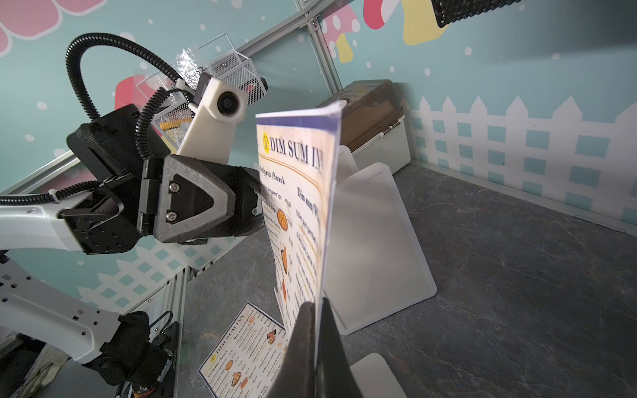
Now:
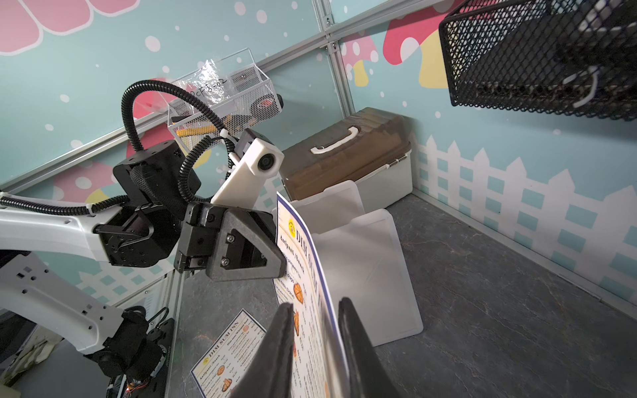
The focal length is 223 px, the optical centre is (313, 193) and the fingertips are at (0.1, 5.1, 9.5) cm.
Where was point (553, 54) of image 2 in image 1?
out of view
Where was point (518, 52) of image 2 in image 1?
out of view
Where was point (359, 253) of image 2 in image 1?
[361, 214]
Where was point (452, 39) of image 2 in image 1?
out of view
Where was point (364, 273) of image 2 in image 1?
[371, 236]
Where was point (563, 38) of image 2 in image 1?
out of view
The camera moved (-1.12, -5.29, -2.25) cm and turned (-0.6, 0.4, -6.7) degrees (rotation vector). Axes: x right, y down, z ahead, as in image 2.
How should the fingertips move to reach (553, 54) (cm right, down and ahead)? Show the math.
Match in image 1: out of view, so can't triangulate
Depth by eye ≈ 15.8 cm
Right of the camera ≈ 17.1 cm
Down from the camera ≈ -9.1 cm
Offset = (right, down, depth) - fingertips = (17.1, -9.1, 15.8) - (0.1, 5.1, 9.5) = (17.0, -14.2, 6.3) cm
Between the fingers? no
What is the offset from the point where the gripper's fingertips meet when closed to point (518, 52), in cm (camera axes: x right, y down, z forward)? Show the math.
Match in image 1: out of view, so can't triangulate
Depth by eye ≈ 17.5 cm
Right of the camera ≈ 16.2 cm
Down from the camera ≈ -10.3 cm
Offset = (right, down, depth) - fingertips = (16.2, -10.3, 17.5) - (0.1, 5.1, 9.5) = (16.1, -15.4, 8.0) cm
Between the fingers? no
